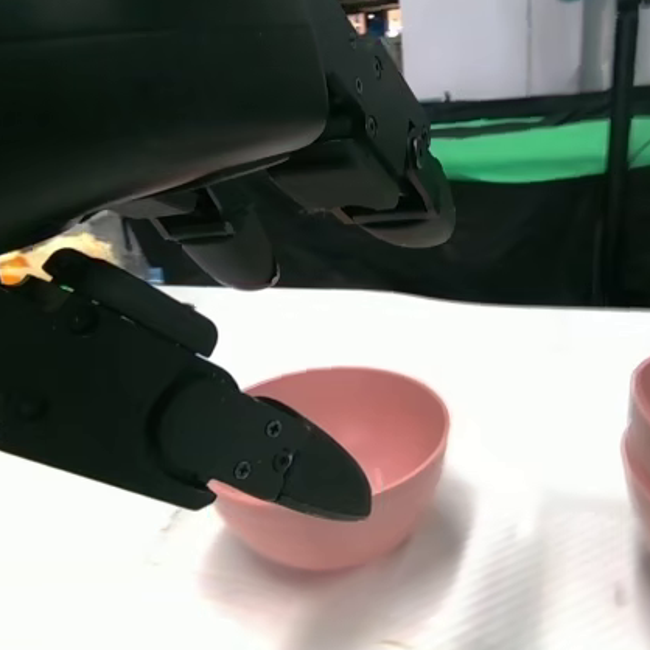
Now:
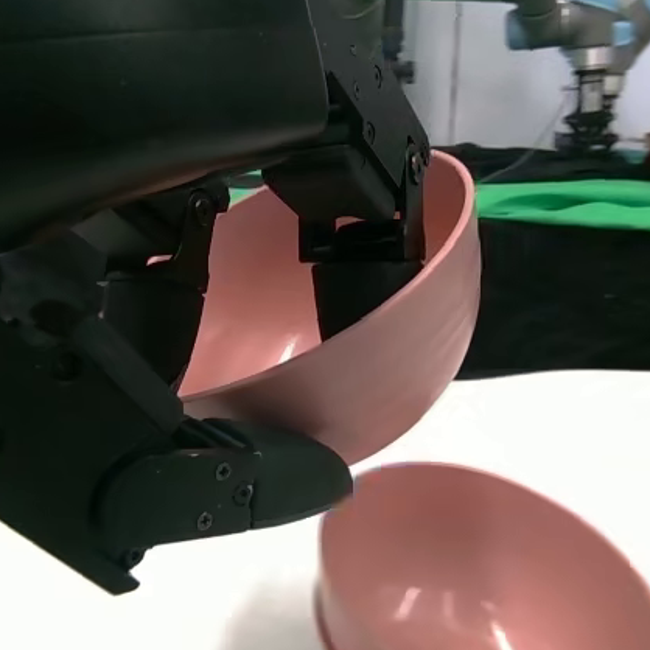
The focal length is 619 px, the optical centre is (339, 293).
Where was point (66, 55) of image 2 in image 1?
on the gripper
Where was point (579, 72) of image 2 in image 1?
out of view
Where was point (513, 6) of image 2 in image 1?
out of view
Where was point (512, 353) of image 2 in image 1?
out of view
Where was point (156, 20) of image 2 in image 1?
on the gripper
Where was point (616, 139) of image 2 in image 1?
out of view
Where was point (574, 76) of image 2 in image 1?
out of view
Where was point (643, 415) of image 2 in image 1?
out of view
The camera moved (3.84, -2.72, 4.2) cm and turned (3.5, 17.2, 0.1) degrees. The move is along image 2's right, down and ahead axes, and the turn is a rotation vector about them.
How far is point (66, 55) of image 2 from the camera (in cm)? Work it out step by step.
Match in image 1: it moves with the camera, so can't triangulate
Depth: about 6.0 cm
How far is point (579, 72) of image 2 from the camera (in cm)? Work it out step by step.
Match in image 1: out of view, so can't triangulate
Depth: about 112.1 cm
